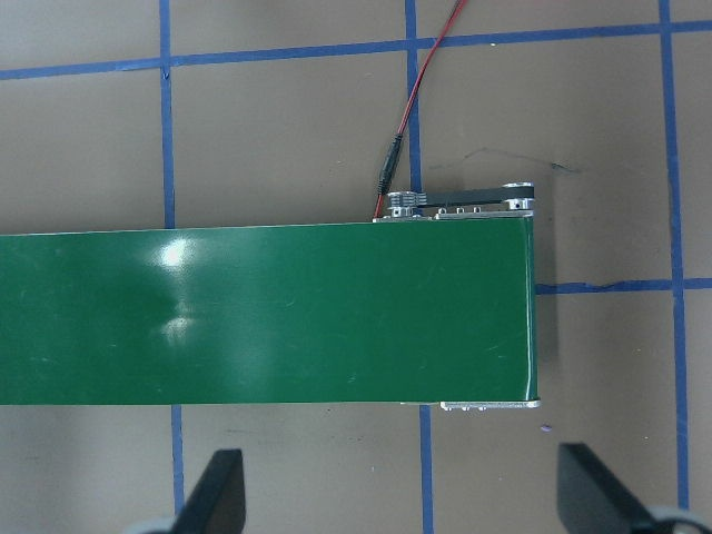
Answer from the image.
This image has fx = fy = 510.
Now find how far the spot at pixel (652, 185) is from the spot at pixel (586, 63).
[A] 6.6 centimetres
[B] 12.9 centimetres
B
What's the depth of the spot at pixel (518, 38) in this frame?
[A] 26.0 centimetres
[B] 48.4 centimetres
B
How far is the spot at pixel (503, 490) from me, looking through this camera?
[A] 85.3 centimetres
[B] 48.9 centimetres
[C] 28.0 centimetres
B
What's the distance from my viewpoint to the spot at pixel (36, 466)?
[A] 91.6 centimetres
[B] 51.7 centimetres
B
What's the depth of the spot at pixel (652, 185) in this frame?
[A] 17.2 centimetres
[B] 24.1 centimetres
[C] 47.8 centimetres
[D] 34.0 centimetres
C
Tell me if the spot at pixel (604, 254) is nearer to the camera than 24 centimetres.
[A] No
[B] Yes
A
